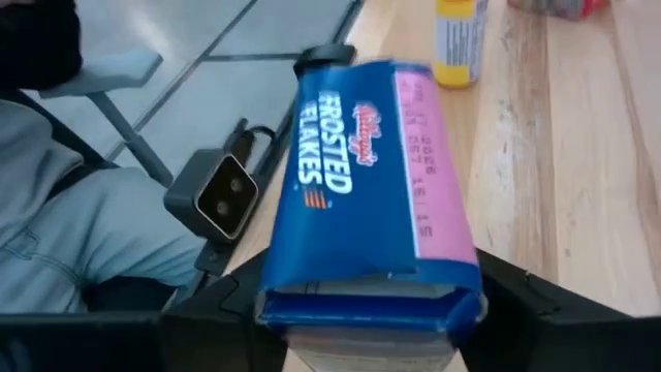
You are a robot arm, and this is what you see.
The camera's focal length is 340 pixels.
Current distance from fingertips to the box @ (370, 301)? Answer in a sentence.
Measured at the fingertips, my distance to the box is 51 mm.

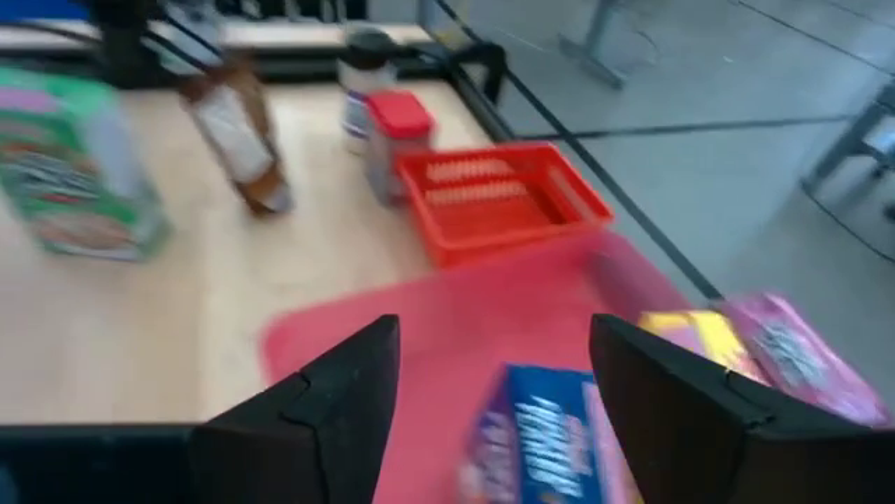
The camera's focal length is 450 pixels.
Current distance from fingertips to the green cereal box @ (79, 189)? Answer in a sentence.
Measured at the fingertips, my distance to the green cereal box is 308 mm.

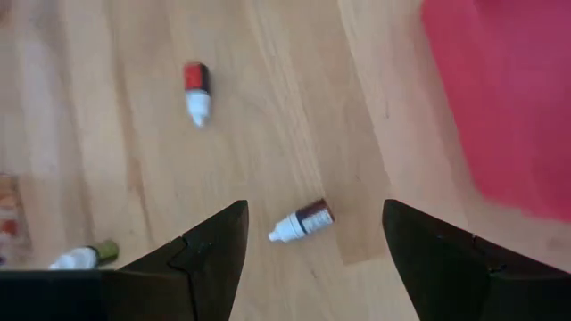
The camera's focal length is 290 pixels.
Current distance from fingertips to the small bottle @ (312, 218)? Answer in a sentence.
Measured at the fingertips, my distance to the small bottle @ (312, 218) is 92 mm.

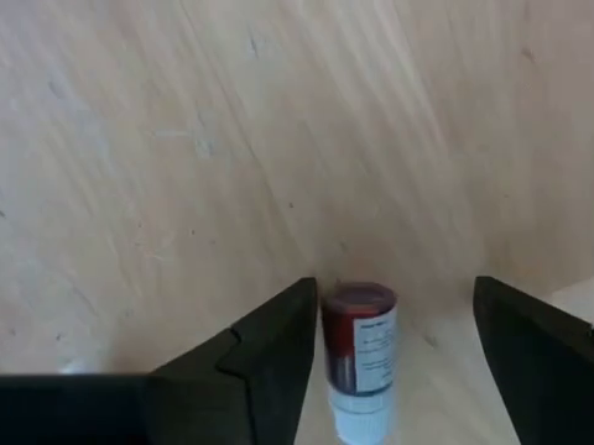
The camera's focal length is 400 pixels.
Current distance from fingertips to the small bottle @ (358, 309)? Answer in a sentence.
Measured at the fingertips, my distance to the small bottle is 14 mm.

